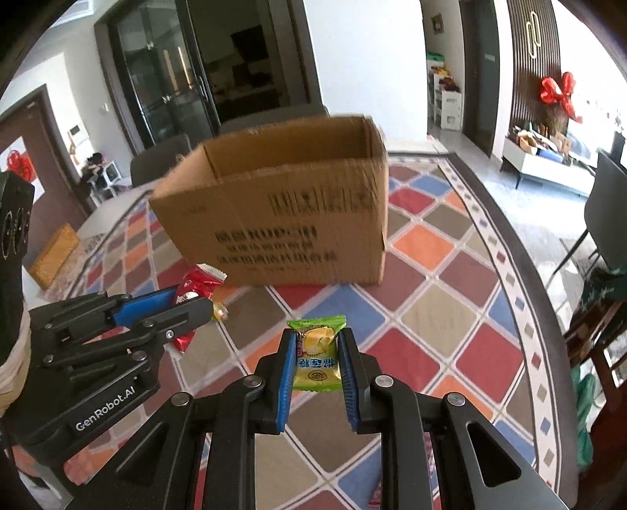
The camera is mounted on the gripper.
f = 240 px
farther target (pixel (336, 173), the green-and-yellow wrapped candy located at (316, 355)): pixel (336, 173)
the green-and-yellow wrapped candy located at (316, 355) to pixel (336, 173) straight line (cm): 12.3
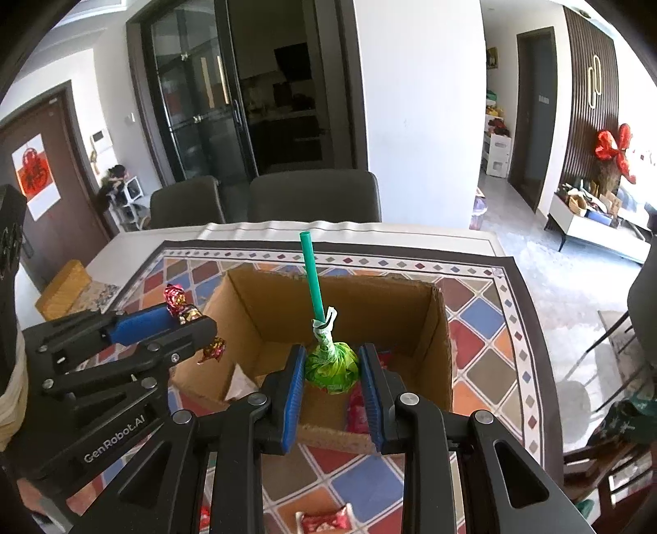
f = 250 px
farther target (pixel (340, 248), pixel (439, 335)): pixel (340, 248)
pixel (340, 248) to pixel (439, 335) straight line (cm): 36.2
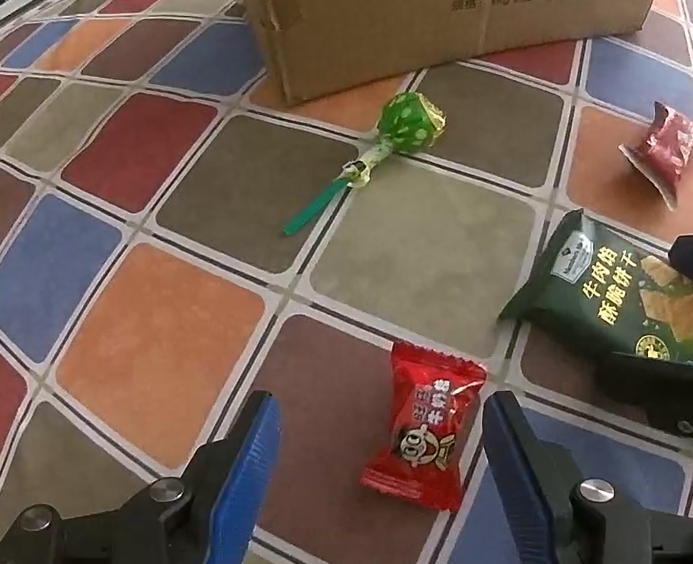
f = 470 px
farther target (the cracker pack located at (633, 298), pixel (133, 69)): pixel (133, 69)
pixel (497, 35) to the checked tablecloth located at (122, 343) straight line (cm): 21.7
